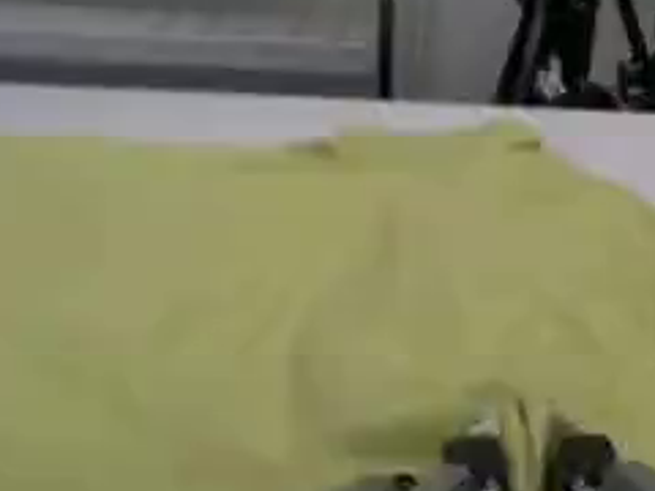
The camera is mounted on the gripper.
distance from camera to the spot at pixel <645, 252> in millimeters?
Answer: 491 mm from the camera.
which one is more distant the spot at pixel <648, 345> or the spot at pixel <604, 260>
Answer: The spot at pixel <604, 260> is deeper.
Camera distance of the spot at pixel <369, 309> in millimeters?
Answer: Approximately 448 mm.
